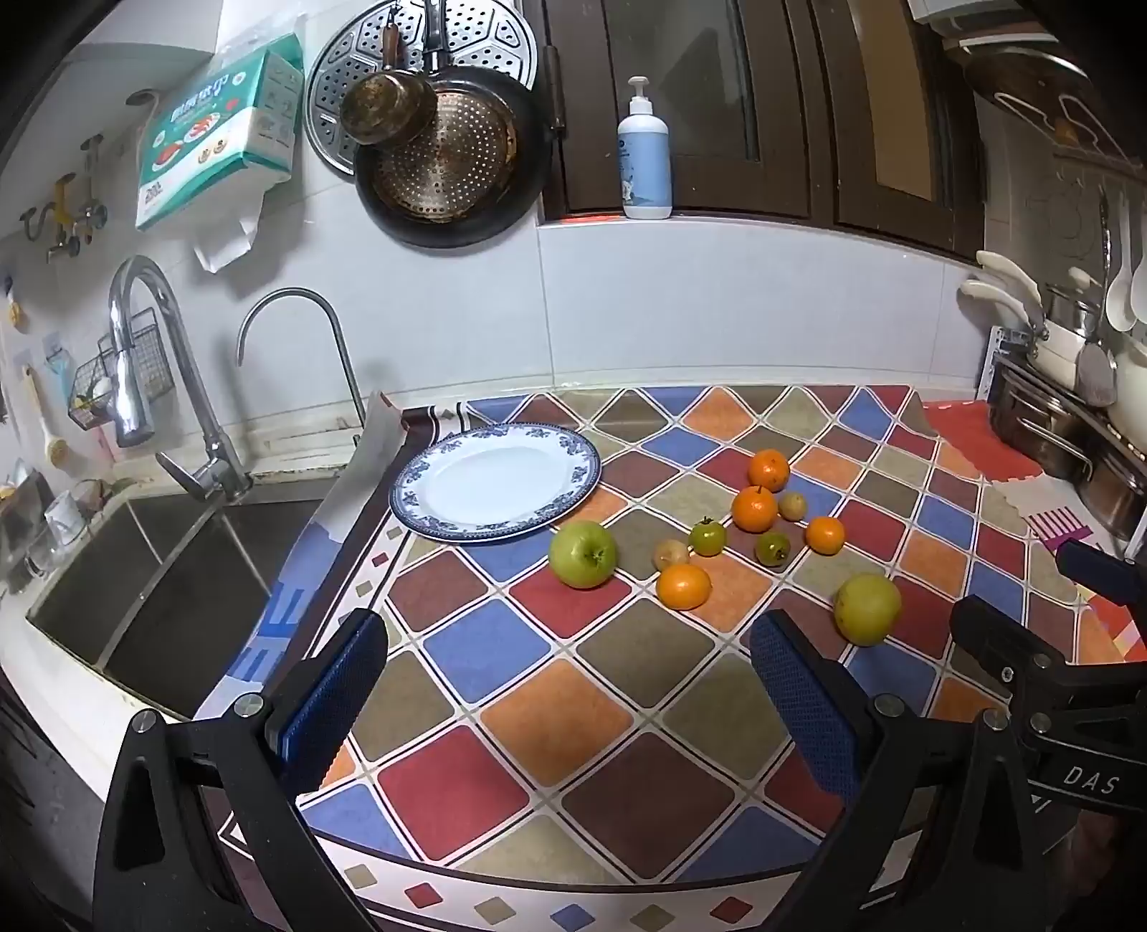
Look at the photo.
10 centimetres wide hole, the green apple at (583, 551) pass or not
(yes/no)

yes

depth check: the white bottle at (643, 137) vs the yellow-green fruit at (866, 609), which is farther
Reply in plain English.

Between the white bottle at (643, 137) and the yellow-green fruit at (866, 609), the more distant from the lens is the white bottle.

Distance of the blue-and-white plate at (503, 480) from the lens? Reply in plain English.

The distance from the camera to the blue-and-white plate at (503, 480) is 45.9 centimetres.

what's the real distance the green apple at (583, 551) to the blue-and-white plate at (503, 480)
Reply in plain English.

The 3D distance between the green apple at (583, 551) and the blue-and-white plate at (503, 480) comes to 18.0 centimetres.

